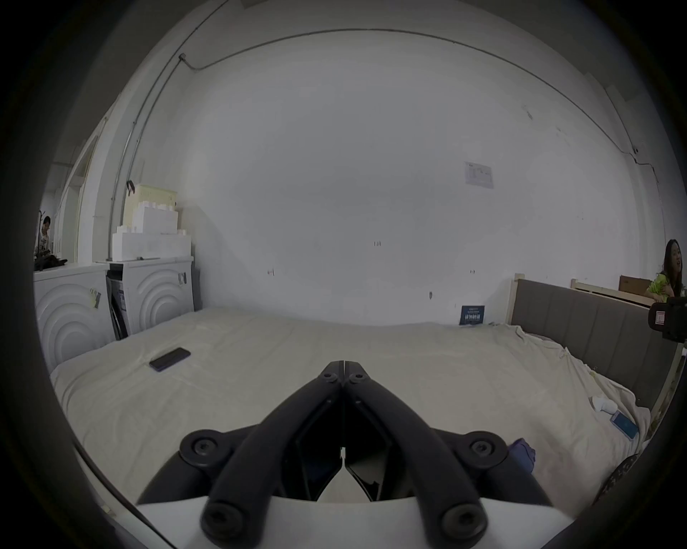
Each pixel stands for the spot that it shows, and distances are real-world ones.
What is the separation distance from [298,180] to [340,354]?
3.349ft

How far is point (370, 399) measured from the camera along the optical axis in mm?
73

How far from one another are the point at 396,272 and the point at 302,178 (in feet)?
2.67

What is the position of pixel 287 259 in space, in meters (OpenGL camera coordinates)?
(-0.348, 0.094, -1.213)

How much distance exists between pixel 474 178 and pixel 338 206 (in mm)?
913

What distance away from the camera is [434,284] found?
1.14 m

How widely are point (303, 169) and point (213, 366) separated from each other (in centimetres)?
115.7

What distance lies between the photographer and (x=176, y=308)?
1006mm

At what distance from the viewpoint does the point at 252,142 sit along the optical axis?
3.794ft

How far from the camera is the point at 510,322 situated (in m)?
1.01

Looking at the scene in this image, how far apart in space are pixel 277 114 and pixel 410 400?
1.77 m

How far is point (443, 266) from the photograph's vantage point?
112.5cm

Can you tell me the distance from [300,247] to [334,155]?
613mm

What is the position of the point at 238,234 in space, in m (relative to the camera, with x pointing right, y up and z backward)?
(-0.711, 0.274, -1.232)

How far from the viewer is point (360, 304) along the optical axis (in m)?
1.19

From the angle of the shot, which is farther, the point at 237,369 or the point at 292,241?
the point at 292,241

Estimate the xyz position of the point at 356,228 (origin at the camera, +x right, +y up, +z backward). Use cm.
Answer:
(7.4, 26.9, -115.5)

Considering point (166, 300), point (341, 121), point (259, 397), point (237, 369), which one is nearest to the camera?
point (259, 397)

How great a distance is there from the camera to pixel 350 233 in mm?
1161

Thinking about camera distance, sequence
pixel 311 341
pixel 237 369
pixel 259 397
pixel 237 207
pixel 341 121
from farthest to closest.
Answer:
pixel 237 207, pixel 341 121, pixel 311 341, pixel 237 369, pixel 259 397

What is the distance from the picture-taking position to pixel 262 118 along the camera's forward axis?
1.13 meters

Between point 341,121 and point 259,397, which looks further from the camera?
point 341,121

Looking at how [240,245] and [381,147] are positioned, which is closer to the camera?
[381,147]
